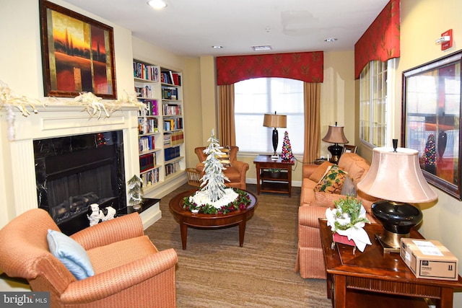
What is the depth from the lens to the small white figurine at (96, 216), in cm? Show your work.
Edges: (94, 203), (94, 225)
True span parallel to the image plane ≈ 23.7 cm
Apparent span = 225 - 203 = 22 px
Focal length ≈ 320 px
Distance = focal length × true span / apparent span = 320 × 23.7 / 22 = 344.7 cm
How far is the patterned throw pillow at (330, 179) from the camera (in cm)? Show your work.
Edges: (336, 165), (326, 192)
True span parallel to the image plane ≈ 29.5 cm
Apparent span = √((336 - 326)² + (192 - 165)²) = 29 px
Distance = focal length × true span / apparent span = 320 × 29.5 / 29 = 325.5 cm
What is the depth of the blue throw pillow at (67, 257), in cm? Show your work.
Edges: (47, 230), (93, 275)
True span parallel to the image plane ≈ 36.8 cm
Apparent span = √((93 - 47)² + (275 - 230)²) = 64 px
Distance = focal length × true span / apparent span = 320 × 36.8 / 64 = 184.0 cm
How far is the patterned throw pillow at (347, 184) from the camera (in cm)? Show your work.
Edges: (347, 175), (347, 196)
True span parallel to the image plane ≈ 20.1 cm
Apparent span = 196 - 175 = 21 px
Distance = focal length × true span / apparent span = 320 × 20.1 / 21 = 306.3 cm
